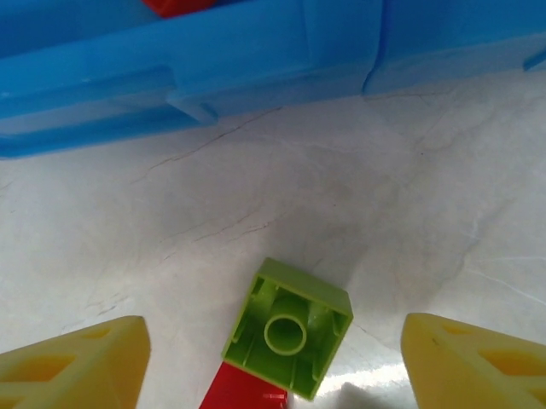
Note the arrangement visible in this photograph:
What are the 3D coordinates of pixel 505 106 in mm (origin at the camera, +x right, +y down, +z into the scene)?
(76, -32, 107)

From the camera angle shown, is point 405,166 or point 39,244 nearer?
point 405,166

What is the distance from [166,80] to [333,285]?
8.8 cm

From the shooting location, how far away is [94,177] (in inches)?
5.16

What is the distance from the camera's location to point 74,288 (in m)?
0.14

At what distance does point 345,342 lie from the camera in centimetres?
12.3

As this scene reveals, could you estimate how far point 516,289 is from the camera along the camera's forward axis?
0.11m

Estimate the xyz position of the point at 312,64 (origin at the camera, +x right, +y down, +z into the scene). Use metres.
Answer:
(0.008, -0.026, 0.062)

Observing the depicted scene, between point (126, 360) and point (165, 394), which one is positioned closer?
point (126, 360)

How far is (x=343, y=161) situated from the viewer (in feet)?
0.38

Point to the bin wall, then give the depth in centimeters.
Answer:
(213, 68), 6.4 centimeters

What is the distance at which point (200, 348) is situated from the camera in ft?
0.43

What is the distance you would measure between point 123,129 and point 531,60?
4.27 inches

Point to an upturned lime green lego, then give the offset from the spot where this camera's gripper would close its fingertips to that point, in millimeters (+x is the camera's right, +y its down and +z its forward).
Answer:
[288, 328], offset (5, 5, 17)

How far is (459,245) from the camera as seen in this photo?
11.4cm

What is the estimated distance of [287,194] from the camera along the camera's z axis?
0.12 metres

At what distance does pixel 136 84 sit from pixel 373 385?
0.12 metres

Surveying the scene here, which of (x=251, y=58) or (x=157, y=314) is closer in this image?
(x=251, y=58)

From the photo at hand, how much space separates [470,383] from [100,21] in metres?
0.15

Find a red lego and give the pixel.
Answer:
(243,394)
